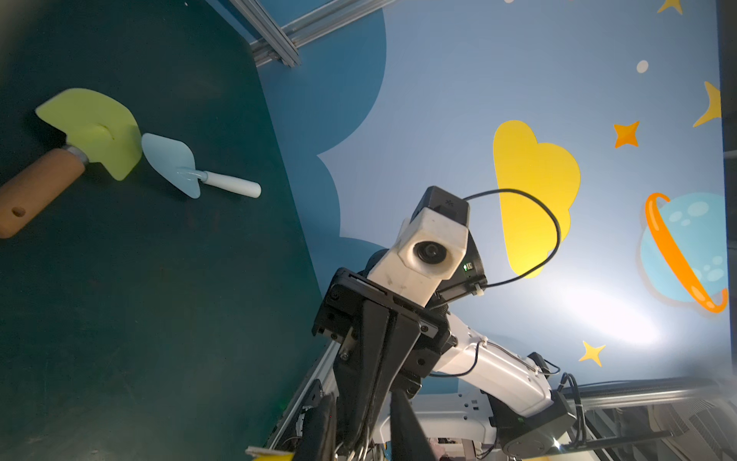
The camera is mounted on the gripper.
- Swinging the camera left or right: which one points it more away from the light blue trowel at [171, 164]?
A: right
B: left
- A
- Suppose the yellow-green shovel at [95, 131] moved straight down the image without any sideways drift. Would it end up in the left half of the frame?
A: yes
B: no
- A
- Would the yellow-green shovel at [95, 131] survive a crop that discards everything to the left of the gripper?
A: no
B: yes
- A
